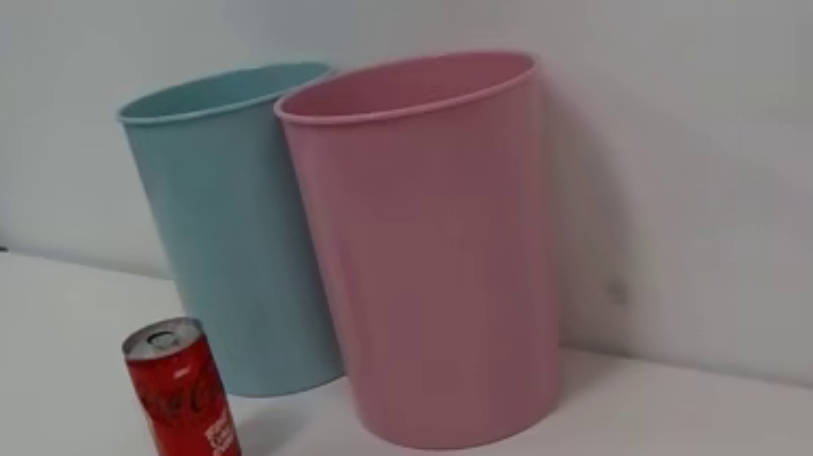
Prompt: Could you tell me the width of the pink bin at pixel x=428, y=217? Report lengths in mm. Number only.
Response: 146

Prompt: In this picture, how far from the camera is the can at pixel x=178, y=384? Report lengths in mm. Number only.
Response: 515

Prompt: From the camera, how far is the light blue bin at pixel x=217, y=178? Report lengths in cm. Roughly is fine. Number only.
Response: 57

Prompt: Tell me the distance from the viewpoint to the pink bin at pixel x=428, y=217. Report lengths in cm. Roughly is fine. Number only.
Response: 47

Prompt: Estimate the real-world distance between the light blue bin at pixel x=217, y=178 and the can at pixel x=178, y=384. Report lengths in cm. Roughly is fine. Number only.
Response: 14

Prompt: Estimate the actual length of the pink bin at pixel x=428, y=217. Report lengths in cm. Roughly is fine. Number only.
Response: 26

